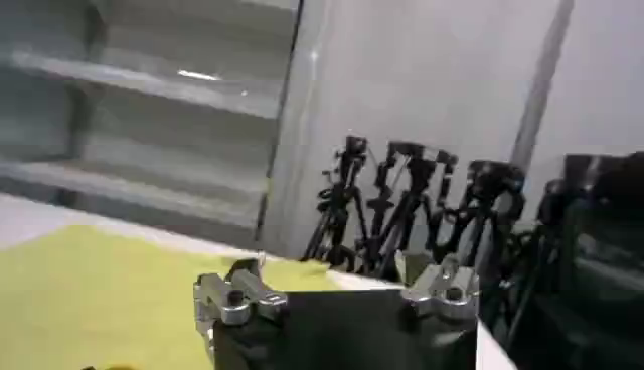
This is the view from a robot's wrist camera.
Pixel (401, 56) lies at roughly 1.54 meters from the camera.
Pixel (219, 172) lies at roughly 1.48 meters from the camera.
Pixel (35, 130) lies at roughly 1.19 meters from the camera.
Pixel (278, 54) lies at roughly 1.43 meters from the camera.
